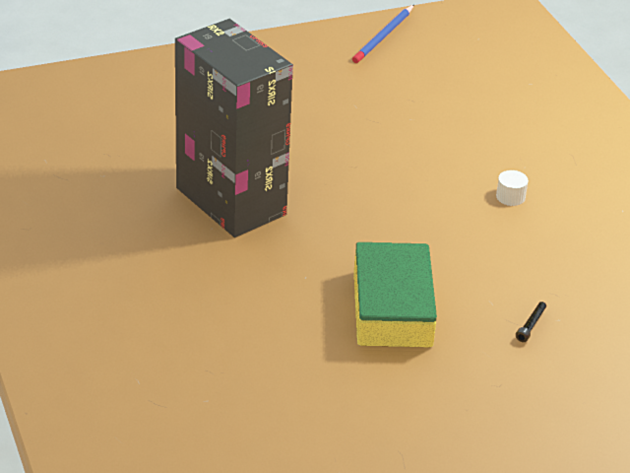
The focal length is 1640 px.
Q: Which is further off, the pen located at (x=382, y=34) or the sponge located at (x=394, y=295)?
A: the pen
Q: How far off is the box located at (x=232, y=125) from whoever took this picture, in meters? Round it.
A: 1.5 meters
Q: Can you tell how far the bolt located at (x=530, y=323) is from the camera, in meters? Round it.
A: 1.4 meters
Q: Distance from the box located at (x=232, y=125) to the bolt located at (x=530, y=323), in meters? Round it.
A: 0.3 meters
Q: Distance of the point at (x=261, y=195) from the lens, in meters? Round it.
A: 1.5 meters
